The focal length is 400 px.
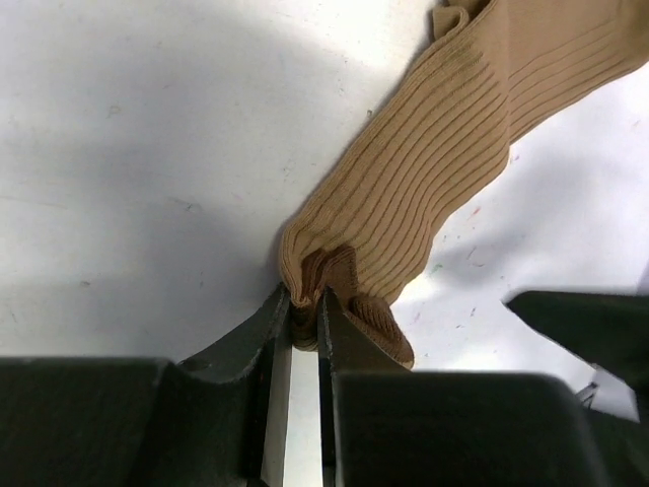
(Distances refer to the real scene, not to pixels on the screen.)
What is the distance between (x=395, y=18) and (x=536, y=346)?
0.345m

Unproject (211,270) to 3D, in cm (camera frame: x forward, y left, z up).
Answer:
(13.4, 3.8, -0.8)

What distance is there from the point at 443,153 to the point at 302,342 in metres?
0.099

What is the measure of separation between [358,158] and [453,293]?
0.128 meters

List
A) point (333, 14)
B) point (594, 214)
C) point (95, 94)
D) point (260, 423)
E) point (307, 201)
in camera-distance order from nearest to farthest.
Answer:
point (260, 423), point (95, 94), point (333, 14), point (307, 201), point (594, 214)

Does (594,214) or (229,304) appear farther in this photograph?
(594,214)

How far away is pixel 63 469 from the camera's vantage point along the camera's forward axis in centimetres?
3.0

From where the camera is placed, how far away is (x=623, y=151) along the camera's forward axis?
32.9 centimetres

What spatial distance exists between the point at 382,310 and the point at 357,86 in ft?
0.306

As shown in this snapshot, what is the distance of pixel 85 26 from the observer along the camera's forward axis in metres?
0.091

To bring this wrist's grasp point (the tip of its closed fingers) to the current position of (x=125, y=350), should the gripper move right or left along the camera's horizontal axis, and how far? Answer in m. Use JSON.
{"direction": "left", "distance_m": 0.057}

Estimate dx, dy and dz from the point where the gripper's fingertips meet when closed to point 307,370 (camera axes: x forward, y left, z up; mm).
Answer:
(35, 1, -40)

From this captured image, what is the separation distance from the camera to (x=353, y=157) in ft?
0.492

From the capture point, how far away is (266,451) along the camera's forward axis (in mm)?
79

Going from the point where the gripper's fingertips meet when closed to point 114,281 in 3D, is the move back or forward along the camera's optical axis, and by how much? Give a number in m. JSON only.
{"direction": "back", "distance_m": 0.033}

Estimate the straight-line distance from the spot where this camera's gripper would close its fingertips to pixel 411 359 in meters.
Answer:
0.061

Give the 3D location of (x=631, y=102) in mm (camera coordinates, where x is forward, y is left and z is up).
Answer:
(302, -237, 110)

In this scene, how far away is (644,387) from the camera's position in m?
0.172

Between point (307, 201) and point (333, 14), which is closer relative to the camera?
point (333, 14)

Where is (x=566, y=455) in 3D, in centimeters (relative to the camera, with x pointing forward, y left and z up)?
(3.0, -1.9, -1.6)

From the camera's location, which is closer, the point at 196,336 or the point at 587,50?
the point at 196,336

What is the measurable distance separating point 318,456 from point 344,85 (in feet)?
0.618

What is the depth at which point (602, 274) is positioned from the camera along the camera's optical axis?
16.76 inches

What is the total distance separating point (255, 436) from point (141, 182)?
77 mm

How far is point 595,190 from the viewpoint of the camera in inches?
12.69

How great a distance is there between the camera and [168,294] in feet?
0.420

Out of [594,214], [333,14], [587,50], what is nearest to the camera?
[333,14]
